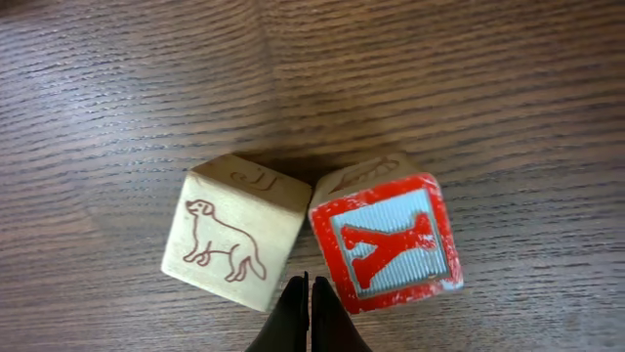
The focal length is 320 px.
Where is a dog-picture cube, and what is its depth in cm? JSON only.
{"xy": [239, 215], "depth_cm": 7.6}
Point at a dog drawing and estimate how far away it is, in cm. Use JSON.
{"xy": [211, 230], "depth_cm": 7.7}
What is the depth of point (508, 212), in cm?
9.9
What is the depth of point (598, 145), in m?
0.09
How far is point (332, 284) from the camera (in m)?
0.11
